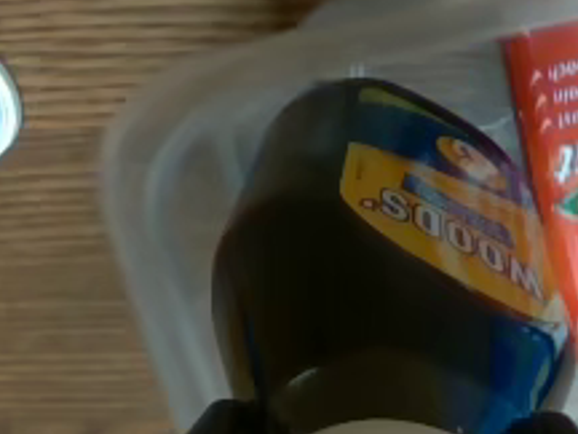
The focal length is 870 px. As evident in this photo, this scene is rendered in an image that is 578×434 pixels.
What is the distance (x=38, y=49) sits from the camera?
22.5 cm

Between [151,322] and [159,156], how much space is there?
0.05 m

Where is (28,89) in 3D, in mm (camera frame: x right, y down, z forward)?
(-67, -33, 231)

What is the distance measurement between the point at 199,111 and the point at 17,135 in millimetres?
50

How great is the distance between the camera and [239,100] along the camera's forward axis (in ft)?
0.72

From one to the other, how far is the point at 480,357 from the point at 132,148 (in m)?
0.15

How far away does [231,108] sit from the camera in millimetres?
221

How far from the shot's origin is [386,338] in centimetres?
9.5

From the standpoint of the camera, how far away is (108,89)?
0.23 metres

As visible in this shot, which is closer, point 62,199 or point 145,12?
point 145,12

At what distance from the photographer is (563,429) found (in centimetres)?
8.7

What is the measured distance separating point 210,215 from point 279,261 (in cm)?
13.0

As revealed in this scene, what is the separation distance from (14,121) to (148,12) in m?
0.05

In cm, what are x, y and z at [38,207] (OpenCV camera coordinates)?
(-6.7, -0.3, 24.6)

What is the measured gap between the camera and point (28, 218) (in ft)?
0.81

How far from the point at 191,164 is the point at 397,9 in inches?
2.68

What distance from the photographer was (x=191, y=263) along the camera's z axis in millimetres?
244

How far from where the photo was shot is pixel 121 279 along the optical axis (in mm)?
251

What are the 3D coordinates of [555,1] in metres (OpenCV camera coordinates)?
(0.062, -0.050, 0.192)
